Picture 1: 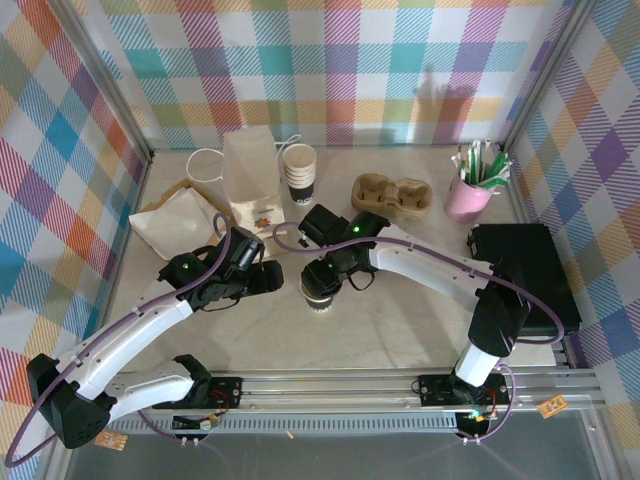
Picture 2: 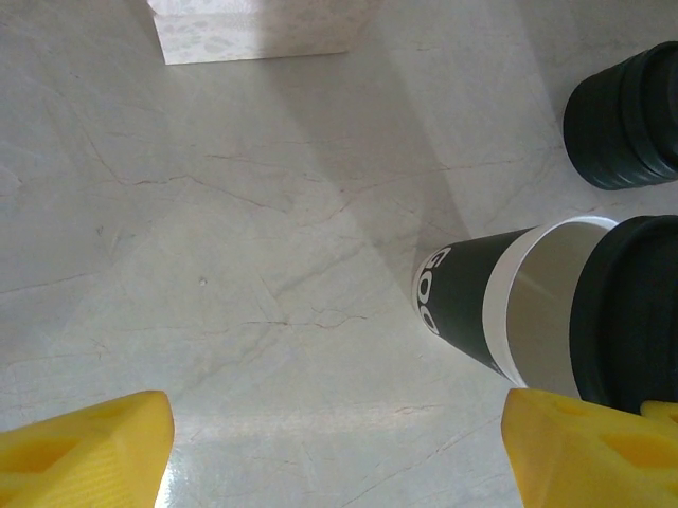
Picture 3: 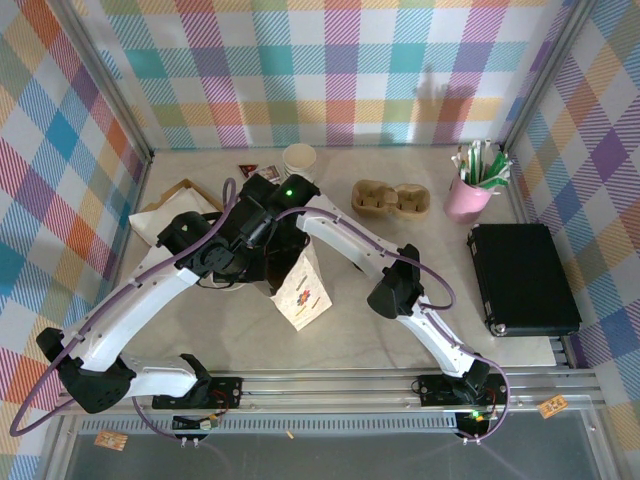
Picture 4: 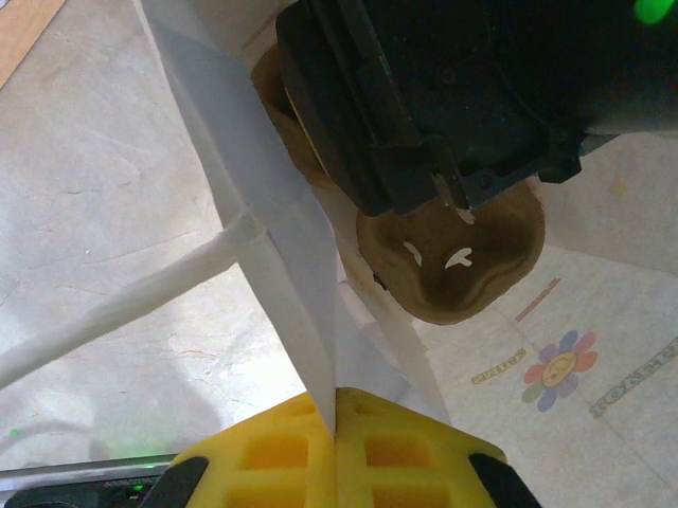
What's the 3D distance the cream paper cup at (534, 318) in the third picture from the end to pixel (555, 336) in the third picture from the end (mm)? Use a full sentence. Pixel (555, 336) in the third picture from the end lies at a distance from the cream paper cup at (534, 318) in the third picture from the end of about 11 millimeters.
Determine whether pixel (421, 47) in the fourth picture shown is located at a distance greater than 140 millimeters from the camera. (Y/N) N
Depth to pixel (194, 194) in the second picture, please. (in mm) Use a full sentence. Along the camera's viewing axis, pixel (194, 194) in the second picture is 237 millimeters out.
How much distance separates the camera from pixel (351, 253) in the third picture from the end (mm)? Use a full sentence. Judging by eye, pixel (351, 253) in the third picture from the end is 263 millimeters from the camera.
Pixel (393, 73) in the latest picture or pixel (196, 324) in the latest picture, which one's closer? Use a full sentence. Comparing pixel (196, 324) in the latest picture and pixel (393, 73) in the latest picture, the smaller distance from the camera belongs to pixel (393, 73) in the latest picture.
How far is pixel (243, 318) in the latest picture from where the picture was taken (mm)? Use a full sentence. Judging by eye, pixel (243, 318) in the latest picture is 324 millimeters from the camera.
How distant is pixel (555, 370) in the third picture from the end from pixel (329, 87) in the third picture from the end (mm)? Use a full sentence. distance from pixel (329, 87) in the third picture from the end to pixel (555, 370) in the third picture from the end is roughly 199 millimeters
